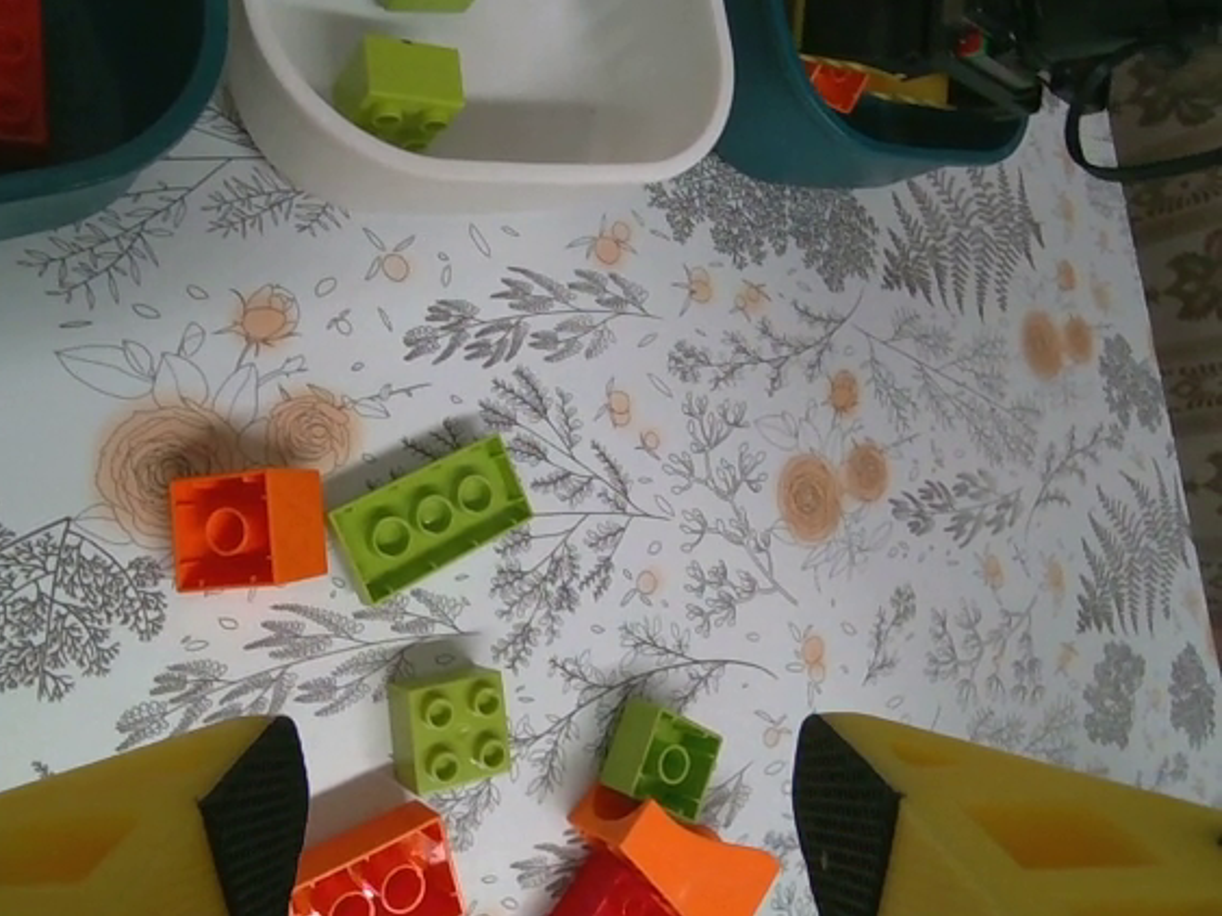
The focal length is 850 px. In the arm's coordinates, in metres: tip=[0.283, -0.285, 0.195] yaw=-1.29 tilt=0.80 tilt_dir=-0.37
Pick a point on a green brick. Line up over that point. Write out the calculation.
Green brick: at (419, 524)
Spot straight below the gripper: (225, 652)
Error right in the picture: about 0.054 m
Error up in the picture: about 0.037 m
Picture right, in the arm's axes = (cos(yaw), sin(yaw)) = (cos(-1.29), sin(-1.29)) = (0.277, -0.961)
Picture up, in the arm's axes = (-sin(yaw), cos(yaw)) = (0.961, 0.277)
Move = error right * picture right + error up * picture up = 0.054 * (0.277, -0.961) + 0.037 * (0.961, 0.277) = (0.051, -0.042) m
Goal = tip + move = (0.283, -0.285) + (0.051, -0.042) = (0.334, -0.327) m
Distance to move = sqrt(0.051^2 + (-0.042)^2) = 0.066 m
Lined up before moving (within 0.02 m)? 0.066 >= 0.02, so no
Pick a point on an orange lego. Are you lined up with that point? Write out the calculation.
Orange lego: at (246, 528)
Spot straight below the gripper: (225, 652)
Error right in the picture: about 0.000 m
Error up in the picture: about 0.034 m
Picture right, in the arm's axes = (cos(yaw), sin(yaw)) = (cos(-1.29), sin(-1.29)) = (0.277, -0.961)
Picture up, in the arm's axes = (-sin(yaw), cos(yaw)) = (0.961, 0.277)
Move = error right * picture right + error up * picture up = 0.000 * (0.277, -0.961) + 0.034 * (0.961, 0.277) = (0.033, 0.009) m
Goal = tip + move = (0.283, -0.285) + (0.033, 0.009) = (0.316, -0.276) m
Distance to move = sqrt(0.033^2 + 0.009^2) = 0.034 m
Lined up (within 0.02 m)? 0.034 >= 0.02, so no
